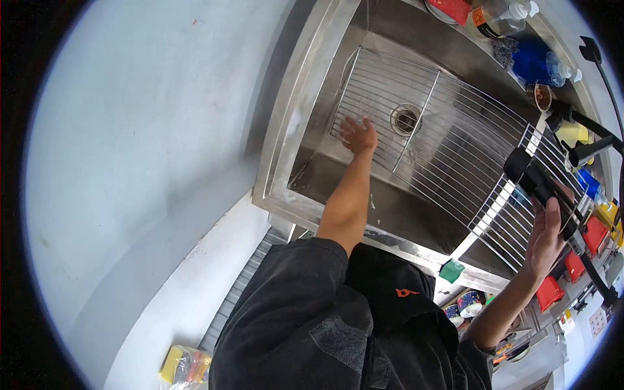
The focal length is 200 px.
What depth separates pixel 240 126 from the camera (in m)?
0.456

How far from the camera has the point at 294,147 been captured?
0.421 metres

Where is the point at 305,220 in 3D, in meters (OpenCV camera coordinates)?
(-0.063, 0.067, 0.494)

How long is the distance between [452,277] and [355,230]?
1.478 feet

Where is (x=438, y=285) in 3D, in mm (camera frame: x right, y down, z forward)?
(1161, 989, 1762)

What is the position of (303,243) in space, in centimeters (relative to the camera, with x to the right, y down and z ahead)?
(-4.0, 7.2, 28.1)

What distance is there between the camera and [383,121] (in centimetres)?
62.0

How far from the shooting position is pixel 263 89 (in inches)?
18.46

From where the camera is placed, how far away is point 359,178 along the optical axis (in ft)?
1.388

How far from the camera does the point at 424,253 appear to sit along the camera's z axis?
507 mm

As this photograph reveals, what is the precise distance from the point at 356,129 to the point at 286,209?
32.1cm

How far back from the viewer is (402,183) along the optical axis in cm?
70.8

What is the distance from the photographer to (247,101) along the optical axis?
42.9 centimetres

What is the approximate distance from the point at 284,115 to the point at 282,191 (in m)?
0.187

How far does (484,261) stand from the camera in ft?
1.933
